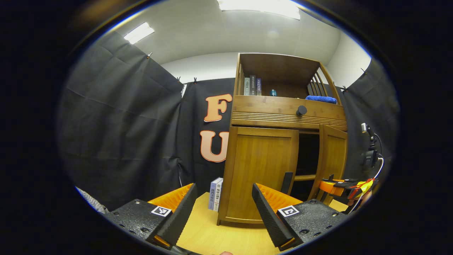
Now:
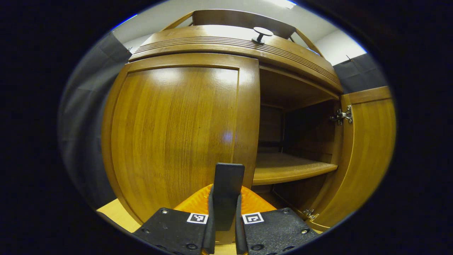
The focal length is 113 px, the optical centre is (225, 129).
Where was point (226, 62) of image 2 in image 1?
[285, 134]
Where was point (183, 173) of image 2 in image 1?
[271, 178]
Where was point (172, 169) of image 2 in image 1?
[267, 177]
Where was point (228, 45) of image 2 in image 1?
[286, 121]
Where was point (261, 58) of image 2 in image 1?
[300, 128]
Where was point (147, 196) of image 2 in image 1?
[249, 191]
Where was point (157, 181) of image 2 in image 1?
[259, 183]
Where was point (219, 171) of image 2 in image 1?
[285, 176]
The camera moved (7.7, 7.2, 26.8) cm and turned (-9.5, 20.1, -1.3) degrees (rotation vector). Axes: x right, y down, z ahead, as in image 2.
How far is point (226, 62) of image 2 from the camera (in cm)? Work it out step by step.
Same point in image 1: (285, 134)
Lens distortion: too large to triangulate
Estimated depth ≈ 14.1 cm
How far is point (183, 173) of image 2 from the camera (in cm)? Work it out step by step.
Same point in image 1: (271, 178)
Lens distortion: too large to triangulate
Estimated depth ≈ 12.6 cm
